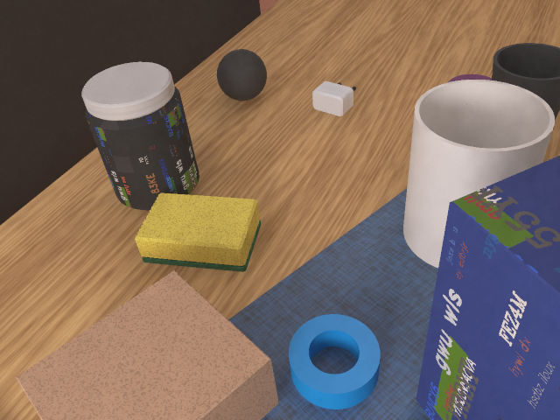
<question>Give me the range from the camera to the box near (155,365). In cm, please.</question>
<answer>30.0</answer>
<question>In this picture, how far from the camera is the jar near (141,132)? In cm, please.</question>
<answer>42.1</answer>
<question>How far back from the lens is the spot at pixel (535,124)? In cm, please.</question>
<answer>36.4</answer>
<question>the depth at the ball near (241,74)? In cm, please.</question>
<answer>57.1</answer>
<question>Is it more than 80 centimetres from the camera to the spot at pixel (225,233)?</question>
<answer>no</answer>
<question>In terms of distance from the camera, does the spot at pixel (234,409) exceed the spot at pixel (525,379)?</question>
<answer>yes</answer>
